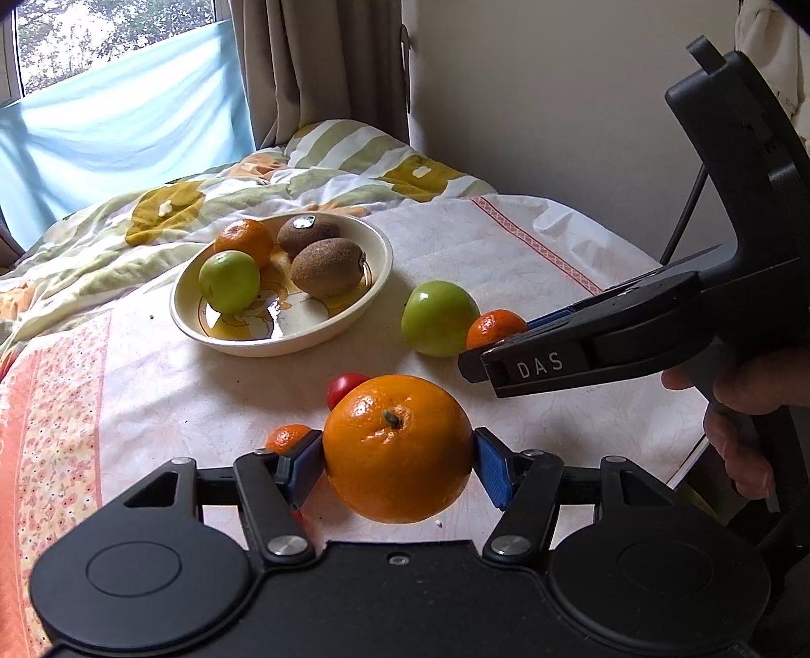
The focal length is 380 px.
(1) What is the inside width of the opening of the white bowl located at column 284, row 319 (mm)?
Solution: About 184 millimeters.
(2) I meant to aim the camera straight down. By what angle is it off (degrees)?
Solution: About 46°.
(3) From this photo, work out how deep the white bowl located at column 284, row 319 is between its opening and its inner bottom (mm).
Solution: About 31 millimeters.
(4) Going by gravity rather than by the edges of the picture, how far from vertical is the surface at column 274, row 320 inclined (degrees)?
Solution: About 89°.
